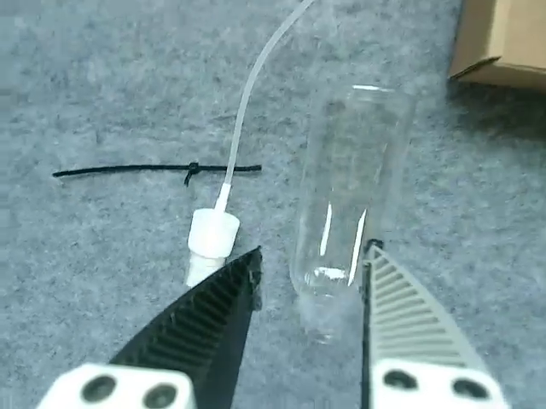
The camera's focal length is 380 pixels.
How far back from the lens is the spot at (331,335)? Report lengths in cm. around 20.2 centimetres
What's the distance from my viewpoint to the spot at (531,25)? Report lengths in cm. around 16.5 centimetres
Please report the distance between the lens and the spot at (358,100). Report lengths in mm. around 182 millimetres
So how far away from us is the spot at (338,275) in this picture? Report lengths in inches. around 7.7 inches
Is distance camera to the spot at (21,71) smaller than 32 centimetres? yes
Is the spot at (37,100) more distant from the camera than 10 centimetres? yes
